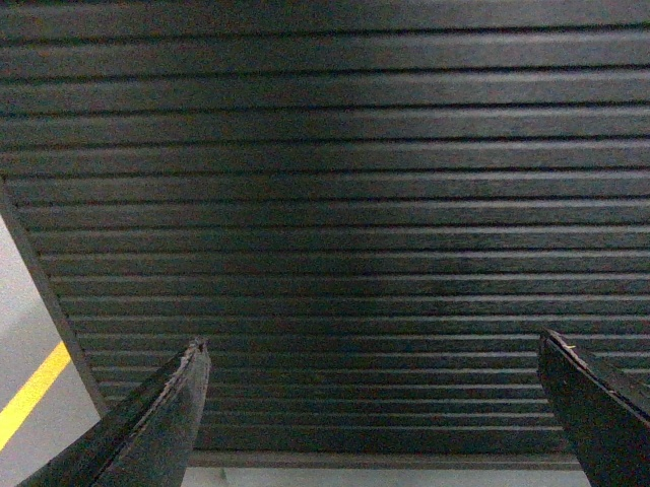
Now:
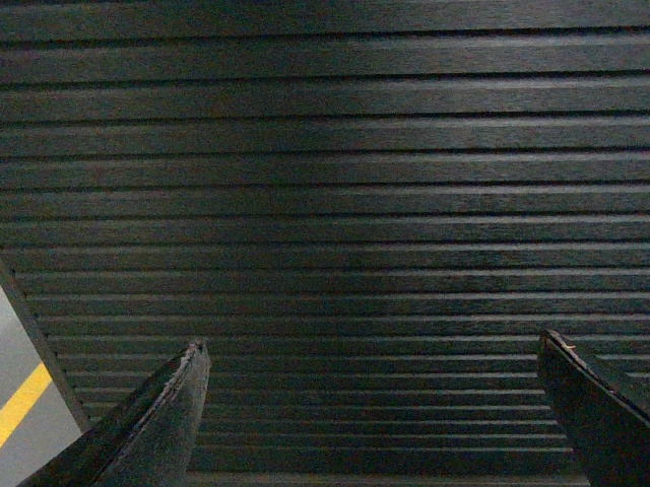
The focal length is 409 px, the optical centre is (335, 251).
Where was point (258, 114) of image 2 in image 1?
[262, 105]
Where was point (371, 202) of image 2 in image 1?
[369, 189]
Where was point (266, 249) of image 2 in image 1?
[268, 236]
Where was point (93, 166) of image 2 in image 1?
[99, 157]
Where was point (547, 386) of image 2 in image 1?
on the gripper
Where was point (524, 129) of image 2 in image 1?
[513, 119]
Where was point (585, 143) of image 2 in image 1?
[569, 132]
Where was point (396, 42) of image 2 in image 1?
[394, 36]
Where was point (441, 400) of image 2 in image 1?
[434, 380]
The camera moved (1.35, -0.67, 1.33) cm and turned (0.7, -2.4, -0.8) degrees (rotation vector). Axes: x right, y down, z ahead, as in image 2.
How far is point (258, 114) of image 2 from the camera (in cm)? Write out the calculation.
In image 1: (262, 105)
Lens distortion: small
Without the rotation = (262, 105) rotated by (-0.7, 2.4, 0.8) degrees = (282, 111)
Disparity in x = 282 − 258 = 24 px
Pixels from centre = 282 − 335 = -53 px
Depth = (focal length × move right − pixels from centre × move ahead) ÷ disparity = (409 × 1.35 − (-53) × 1.33) ÷ 24 = (552.15 − (-70.49)) ÷ 24 = 622.64 ÷ 24 = 25.9 cm
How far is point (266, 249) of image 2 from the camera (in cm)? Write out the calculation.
In image 1: (268, 236)
Lens distortion: small
Without the rotation = (268, 236) rotated by (-0.7, 2.4, 0.8) degrees = (286, 240)
Disparity in x = 286 − 266 = 20 px
Pixels from centre = 286 − 335 = -49 px
Depth = (focal length × move right − pixels from centre × move ahead) ÷ disparity = (409 × 1.35 − (-49) × 1.33) ÷ 20 = (552.15 − (-65.17)) ÷ 20 = 617.32 ÷ 20 = 30.9 cm
